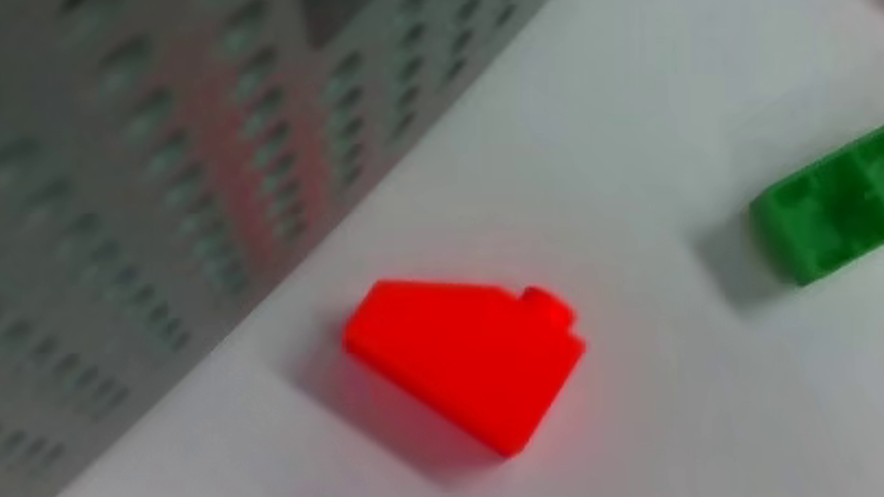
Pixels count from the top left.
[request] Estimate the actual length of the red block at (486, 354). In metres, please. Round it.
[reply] 0.03 m
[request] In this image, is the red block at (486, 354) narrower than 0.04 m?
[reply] yes
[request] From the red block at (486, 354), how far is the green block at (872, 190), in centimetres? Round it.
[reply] 6 cm
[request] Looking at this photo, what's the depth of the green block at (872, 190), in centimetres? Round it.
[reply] 20 cm
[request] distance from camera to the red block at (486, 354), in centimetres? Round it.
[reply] 19 cm
